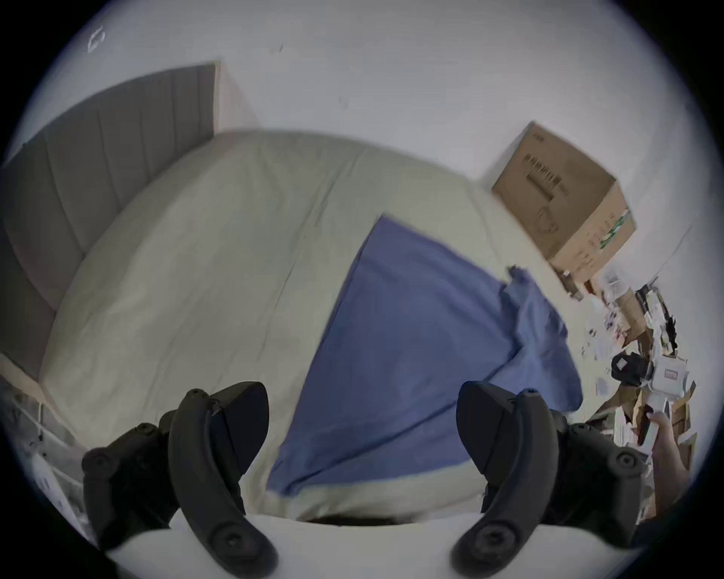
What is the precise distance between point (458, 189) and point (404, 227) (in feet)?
1.704

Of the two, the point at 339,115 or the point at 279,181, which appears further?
the point at 339,115

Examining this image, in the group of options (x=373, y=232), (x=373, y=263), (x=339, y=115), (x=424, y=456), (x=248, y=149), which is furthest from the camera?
(x=339, y=115)

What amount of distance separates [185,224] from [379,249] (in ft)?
1.324

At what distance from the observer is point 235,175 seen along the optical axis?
459 mm

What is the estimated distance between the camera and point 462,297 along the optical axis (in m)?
0.396

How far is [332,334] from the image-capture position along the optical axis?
0.286m

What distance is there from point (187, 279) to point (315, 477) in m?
0.332

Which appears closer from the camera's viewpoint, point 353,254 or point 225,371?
point 225,371

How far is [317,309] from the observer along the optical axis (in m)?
0.302

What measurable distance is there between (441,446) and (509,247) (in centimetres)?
65.4

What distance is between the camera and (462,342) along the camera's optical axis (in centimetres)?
33.4

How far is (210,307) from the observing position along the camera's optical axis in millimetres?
257

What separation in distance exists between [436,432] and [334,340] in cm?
19.1

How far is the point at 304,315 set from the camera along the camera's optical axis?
292 mm

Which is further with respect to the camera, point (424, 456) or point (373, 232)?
point (373, 232)

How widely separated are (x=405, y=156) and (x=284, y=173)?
0.610 meters

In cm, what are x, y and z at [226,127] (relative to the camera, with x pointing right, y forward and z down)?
(-64.7, 68.9, -78.1)

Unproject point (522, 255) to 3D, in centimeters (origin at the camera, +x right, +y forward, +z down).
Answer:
(55.7, 60.9, -12.1)

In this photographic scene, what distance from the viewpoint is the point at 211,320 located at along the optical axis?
247 mm

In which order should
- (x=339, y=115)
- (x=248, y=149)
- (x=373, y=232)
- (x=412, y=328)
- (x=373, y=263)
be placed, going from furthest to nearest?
(x=339, y=115) > (x=248, y=149) > (x=373, y=232) > (x=373, y=263) > (x=412, y=328)

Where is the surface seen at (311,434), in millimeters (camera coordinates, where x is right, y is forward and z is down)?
(-59, 206, 166)

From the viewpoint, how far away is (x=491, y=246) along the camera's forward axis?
0.562 metres
